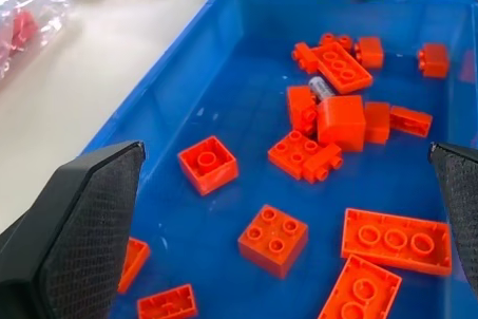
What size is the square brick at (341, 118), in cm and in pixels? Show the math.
Real span ≈ 3.6 cm
Opposite edges: (341, 96), (341, 148)
Span in the image = 148 − 96 = 52 px
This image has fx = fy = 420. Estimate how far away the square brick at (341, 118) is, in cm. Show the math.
Depth = focal length × real span ÷ span in the image = 420 × 3.6 ÷ 52 = 29.1 cm
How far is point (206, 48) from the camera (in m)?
0.359
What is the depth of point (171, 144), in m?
0.318
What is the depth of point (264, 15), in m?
0.398
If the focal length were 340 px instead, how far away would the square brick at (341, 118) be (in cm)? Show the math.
Depth = focal length × real span ÷ span in the image = 340 × 3.6 ÷ 52 = 23.5 cm
